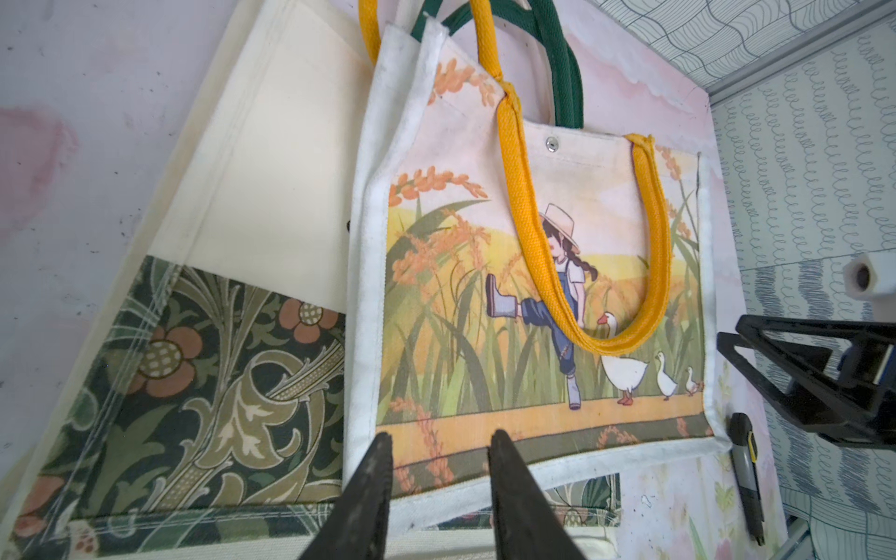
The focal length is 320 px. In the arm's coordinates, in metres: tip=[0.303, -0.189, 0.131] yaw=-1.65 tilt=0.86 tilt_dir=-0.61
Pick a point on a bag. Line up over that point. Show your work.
Bag: at (533, 290)
Where the gripper would land: (372, 414)
Offset right in the picture ≈ 0.110 m
Offset up in the picture ≈ 0.067 m
Picture right, in the arm's axes = (cos(yaw), sin(yaw)) = (cos(-1.65), sin(-1.65)) = (-0.079, -0.997)
Picture up, in the arm's axes = (-sin(yaw), cos(yaw)) = (0.997, -0.079)
Move = offset right × picture right + offset up × picture up = 0.110 × (-0.079, -0.997) + 0.067 × (0.997, -0.079) = (0.058, -0.115) m
Goal = tip + move = (0.303, -0.189) + (0.058, -0.115) = (0.361, -0.304) m
Length of the move = √(0.058² + (-0.115)²) = 0.129 m
Lined up already (within 0.02 m)? 0.129 ≥ 0.02, so no
